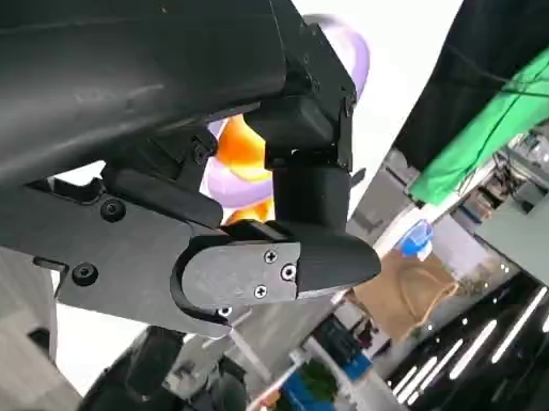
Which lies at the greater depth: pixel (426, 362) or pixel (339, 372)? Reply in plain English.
The farther one is pixel (339, 372).
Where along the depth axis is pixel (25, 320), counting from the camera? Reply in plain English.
Around 1.62 metres.
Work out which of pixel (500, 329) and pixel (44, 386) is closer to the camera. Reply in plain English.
The nearer one is pixel (44, 386).
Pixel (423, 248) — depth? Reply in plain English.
I'd estimate 1.34 metres.
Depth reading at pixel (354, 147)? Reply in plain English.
I'd estimate 0.61 metres.
